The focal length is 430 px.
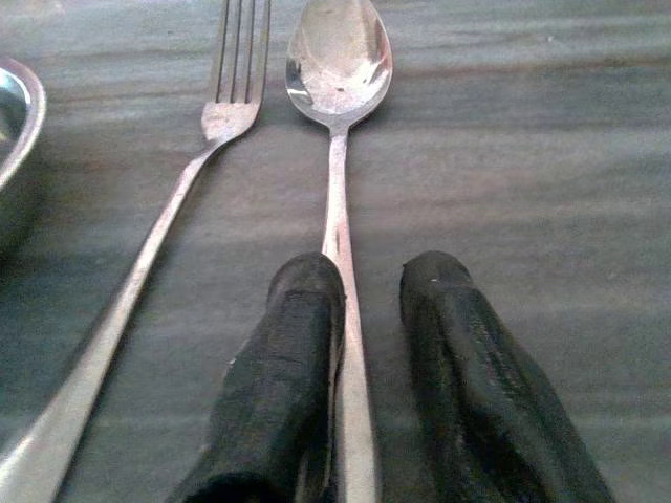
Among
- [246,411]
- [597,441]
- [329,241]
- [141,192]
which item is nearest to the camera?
[246,411]

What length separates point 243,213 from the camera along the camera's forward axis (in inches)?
4.91

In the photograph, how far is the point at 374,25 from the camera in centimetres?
14.5

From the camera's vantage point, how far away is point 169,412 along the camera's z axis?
9.1 centimetres

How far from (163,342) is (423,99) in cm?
11.4

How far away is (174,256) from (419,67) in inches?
4.39

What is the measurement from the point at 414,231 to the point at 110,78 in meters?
0.147

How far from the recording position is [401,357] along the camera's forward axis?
9.3 centimetres

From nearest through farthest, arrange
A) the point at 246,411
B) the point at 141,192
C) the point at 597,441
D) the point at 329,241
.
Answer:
the point at 246,411 < the point at 597,441 < the point at 329,241 < the point at 141,192

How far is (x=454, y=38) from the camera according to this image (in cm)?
16.6

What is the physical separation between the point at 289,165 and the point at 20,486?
10.1cm

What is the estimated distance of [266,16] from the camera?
0.177 m

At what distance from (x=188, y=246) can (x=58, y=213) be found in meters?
0.048

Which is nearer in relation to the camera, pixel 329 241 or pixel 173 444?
pixel 173 444

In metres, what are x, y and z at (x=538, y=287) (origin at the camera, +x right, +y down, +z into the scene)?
(0.051, 0.010, 0.103)

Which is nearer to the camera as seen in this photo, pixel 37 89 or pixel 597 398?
pixel 597 398

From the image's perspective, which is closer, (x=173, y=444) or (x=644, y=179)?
(x=173, y=444)

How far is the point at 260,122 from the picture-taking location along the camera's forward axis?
0.149 metres

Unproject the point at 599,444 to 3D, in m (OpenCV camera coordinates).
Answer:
(0.052, 0.039, 0.081)

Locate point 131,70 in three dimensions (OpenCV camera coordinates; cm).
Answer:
(-8.5, -7.4, 17.8)

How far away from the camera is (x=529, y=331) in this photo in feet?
0.315

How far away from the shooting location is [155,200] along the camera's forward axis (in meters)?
0.131

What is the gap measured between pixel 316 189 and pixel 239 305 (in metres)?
0.043
